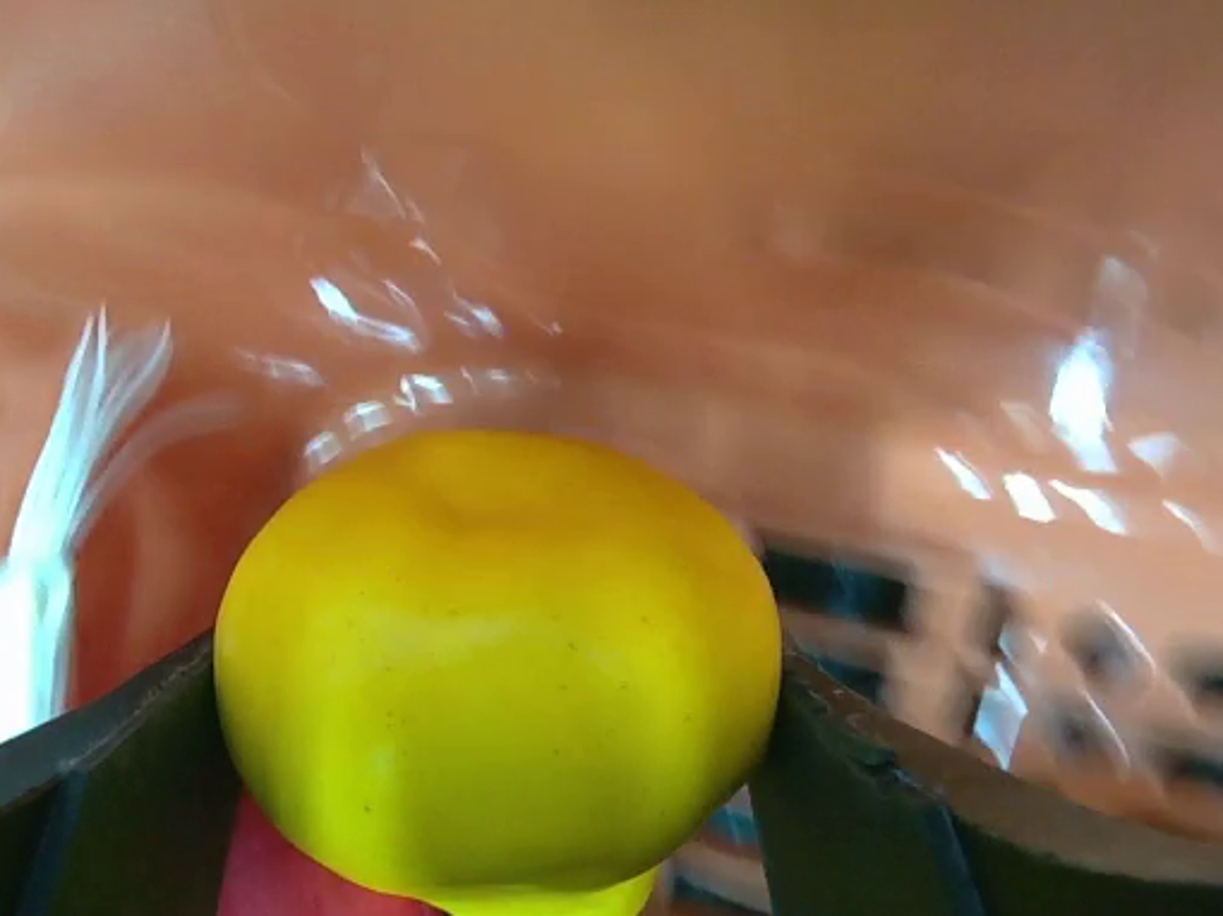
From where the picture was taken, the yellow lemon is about 10 cm away.
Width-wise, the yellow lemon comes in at 7 cm.
